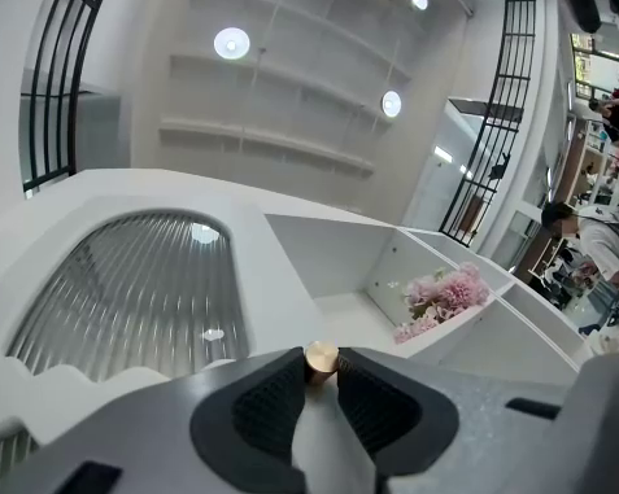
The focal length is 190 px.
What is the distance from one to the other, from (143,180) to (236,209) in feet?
4.61

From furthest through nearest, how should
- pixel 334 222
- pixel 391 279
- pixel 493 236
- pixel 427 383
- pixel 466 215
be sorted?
pixel 466 215 > pixel 493 236 > pixel 391 279 > pixel 334 222 > pixel 427 383

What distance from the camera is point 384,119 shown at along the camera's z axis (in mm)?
4300

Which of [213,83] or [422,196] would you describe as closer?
[213,83]

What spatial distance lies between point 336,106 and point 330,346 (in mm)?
4974

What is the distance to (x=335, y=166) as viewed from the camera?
15.328ft

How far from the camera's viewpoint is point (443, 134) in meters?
4.01

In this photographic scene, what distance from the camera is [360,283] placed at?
1.953 feet

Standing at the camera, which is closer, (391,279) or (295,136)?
(391,279)

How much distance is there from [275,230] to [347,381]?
0.32 metres

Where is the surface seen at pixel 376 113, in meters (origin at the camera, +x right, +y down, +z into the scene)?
(1.628, -3.317, 4.164)

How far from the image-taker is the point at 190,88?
2.77 meters

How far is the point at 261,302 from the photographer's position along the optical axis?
0.15 meters

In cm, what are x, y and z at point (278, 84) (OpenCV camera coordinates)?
(-64.1, -322.2, 325.8)

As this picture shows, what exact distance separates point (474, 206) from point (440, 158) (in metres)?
1.85

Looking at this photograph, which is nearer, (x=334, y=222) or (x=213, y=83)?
(x=334, y=222)

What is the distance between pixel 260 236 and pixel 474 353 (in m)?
0.48

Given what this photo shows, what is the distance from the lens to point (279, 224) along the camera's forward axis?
0.38 metres

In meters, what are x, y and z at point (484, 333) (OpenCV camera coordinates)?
(0.361, 0.178, 0.298)

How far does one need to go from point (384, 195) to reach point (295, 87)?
11.277 ft

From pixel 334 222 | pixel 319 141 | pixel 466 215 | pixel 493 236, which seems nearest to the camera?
pixel 334 222

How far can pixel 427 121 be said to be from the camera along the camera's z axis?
392.5 cm

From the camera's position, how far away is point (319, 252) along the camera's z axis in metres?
0.46
